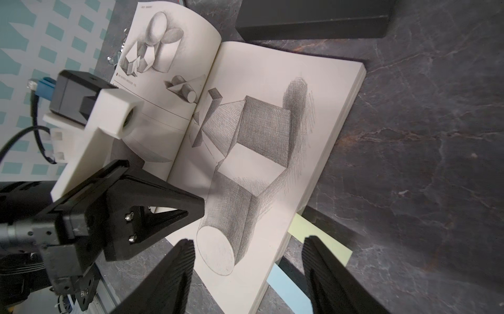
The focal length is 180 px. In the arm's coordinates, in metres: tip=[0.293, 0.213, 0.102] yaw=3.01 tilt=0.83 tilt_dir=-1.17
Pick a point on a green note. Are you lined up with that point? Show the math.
Green note: at (311, 225)
Going straight down, the gripper lands at: (292, 229)
Error right in the picture ≈ 0.017 m
Error up in the picture ≈ 0.003 m
Picture right, in the arm's axes = (cos(yaw), sin(yaw)) = (cos(3.01), sin(3.01)) = (-0.991, 0.131)
Picture up, in the arm's axes = (-sin(yaw), cos(yaw)) = (-0.131, -0.991)
Move = error right × picture right + error up × picture up = 0.017 × (-0.991, 0.131) + 0.003 × (-0.131, -0.991) = (-0.017, -0.001) m
Target = tip + move = (0.293, 0.213) + (-0.017, -0.001) = (0.276, 0.212) m
Length of the move = √((-0.017)² + (-0.001)²) = 0.017 m
Lined up (within 0.02 m)? 0.017 < 0.02, so yes
